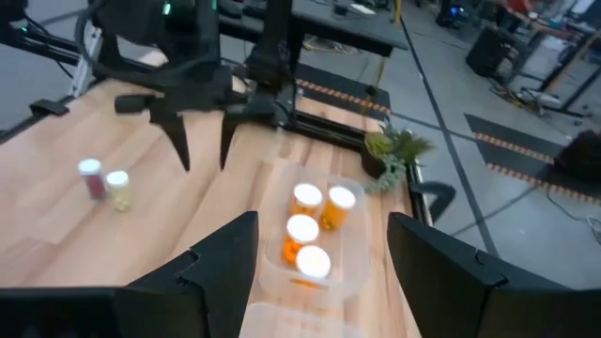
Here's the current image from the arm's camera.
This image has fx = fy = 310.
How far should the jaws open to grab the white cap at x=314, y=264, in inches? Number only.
1.8

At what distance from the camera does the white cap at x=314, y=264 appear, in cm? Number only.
39.0

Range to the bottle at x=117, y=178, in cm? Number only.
42.2

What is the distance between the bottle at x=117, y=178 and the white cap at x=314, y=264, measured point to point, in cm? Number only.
29.4

